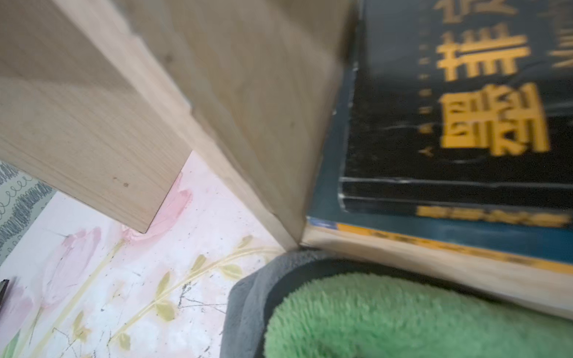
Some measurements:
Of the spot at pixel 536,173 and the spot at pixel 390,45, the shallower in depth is the spot at pixel 536,173.
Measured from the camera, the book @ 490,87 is 0.096m away.
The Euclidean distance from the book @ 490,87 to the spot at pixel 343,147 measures 0.058m.
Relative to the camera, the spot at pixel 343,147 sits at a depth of 0.117m.
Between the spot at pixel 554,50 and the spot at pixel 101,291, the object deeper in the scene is the spot at pixel 101,291.
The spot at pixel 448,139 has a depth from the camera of 0.093m.
